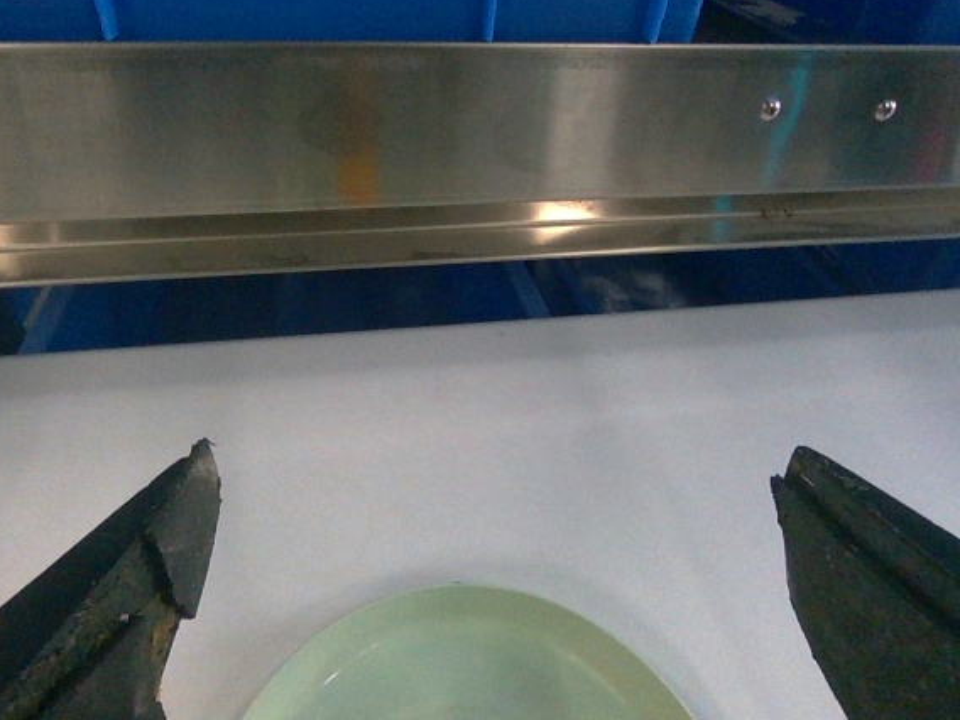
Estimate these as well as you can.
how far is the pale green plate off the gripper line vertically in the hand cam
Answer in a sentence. From the hand camera's perspective, the pale green plate is offset from the gripper centerline by 0.17 m down.
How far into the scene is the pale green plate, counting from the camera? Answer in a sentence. Measured from the camera, the pale green plate is 0.27 m away.
